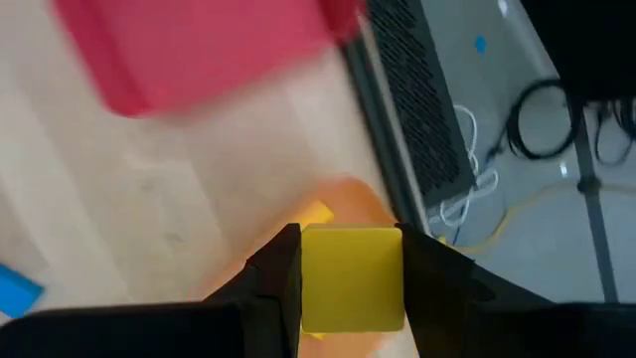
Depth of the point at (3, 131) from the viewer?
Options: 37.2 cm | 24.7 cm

24.7 cm

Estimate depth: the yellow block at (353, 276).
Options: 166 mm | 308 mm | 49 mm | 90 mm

90 mm

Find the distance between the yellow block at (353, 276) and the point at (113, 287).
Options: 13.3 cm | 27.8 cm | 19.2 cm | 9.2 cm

27.8 cm

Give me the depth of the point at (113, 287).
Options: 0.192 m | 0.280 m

0.280 m

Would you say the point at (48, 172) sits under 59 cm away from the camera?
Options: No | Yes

Yes

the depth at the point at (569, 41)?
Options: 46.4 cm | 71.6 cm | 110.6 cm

110.6 cm

